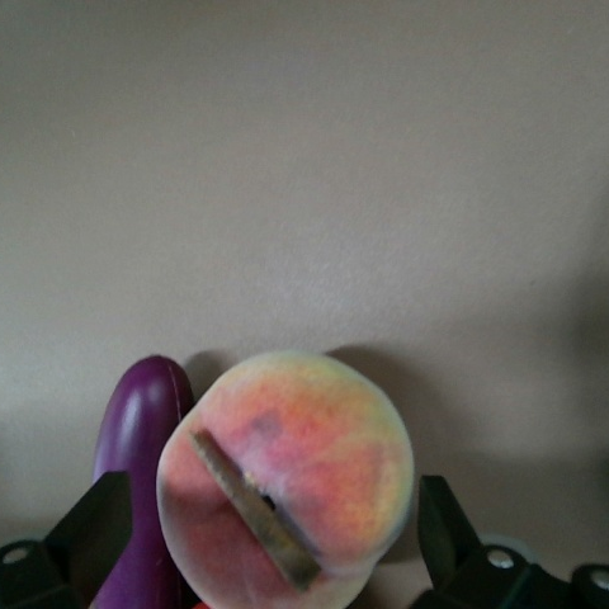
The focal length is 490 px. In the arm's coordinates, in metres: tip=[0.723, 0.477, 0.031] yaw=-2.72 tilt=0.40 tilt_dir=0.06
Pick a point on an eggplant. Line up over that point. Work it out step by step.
Eggplant: pixel (151, 399)
Going straight down, the gripper lands at: (279, 485)
Offset right in the image ≈ -0.046 m
Offset up in the image ≈ 0.027 m
Image right, in the arm's axes = (cos(yaw), sin(yaw)) = (cos(-2.72), sin(-2.72)) = (-0.912, -0.409)
Image up, in the arm's axes = (-sin(yaw), cos(yaw)) = (0.409, -0.912)
Move = offset right * image right + offset up * image up = -0.046 * (-0.912, -0.409) + 0.027 * (0.409, -0.912) = (0.053, -0.006) m
Goal = tip + move = (0.723, 0.477) + (0.053, -0.006) = (0.776, 0.471) m
Length of the move = sqrt(0.053^2 + (-0.006)^2) = 0.053 m
Lined up already (within 0.02 m)? 0.053 >= 0.02, so no
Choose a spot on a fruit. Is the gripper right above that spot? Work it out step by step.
Fruit: pixel (312, 437)
Going straight down, the gripper lands at: (279, 485)
Offset right in the image ≈ 0.024 m
Offset up in the image ≈ 0.025 m
Image right, in the arm's axes = (cos(yaw), sin(yaw)) = (cos(-2.72), sin(-2.72)) = (-0.912, -0.409)
Image up, in the arm's axes = (-sin(yaw), cos(yaw)) = (0.409, -0.912)
Move = offset right * image right + offset up * image up = 0.024 * (-0.912, -0.409) + 0.025 * (0.409, -0.912) = (-0.012, -0.033) m
Goal = tip + move = (0.723, 0.477) + (-0.012, -0.033) = (0.711, 0.444) m
Length of the move = sqrt((-0.012)^2 + (-0.033)^2) = 0.035 m
Lined up (within 0.02 m)? 0.035 >= 0.02, so no
